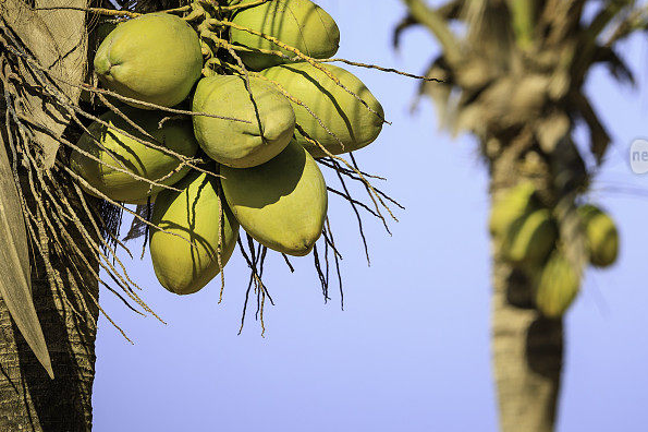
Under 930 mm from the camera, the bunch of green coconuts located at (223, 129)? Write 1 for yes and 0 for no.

0

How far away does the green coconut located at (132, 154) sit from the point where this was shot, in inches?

I'd estimate 94.6 in.

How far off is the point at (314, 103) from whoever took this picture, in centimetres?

It's about 249.3 cm away.

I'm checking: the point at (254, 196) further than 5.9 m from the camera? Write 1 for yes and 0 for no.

0

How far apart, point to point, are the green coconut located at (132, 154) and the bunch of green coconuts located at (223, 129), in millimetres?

Around 189 mm.

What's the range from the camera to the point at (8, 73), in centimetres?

Roughly 240.9 cm.

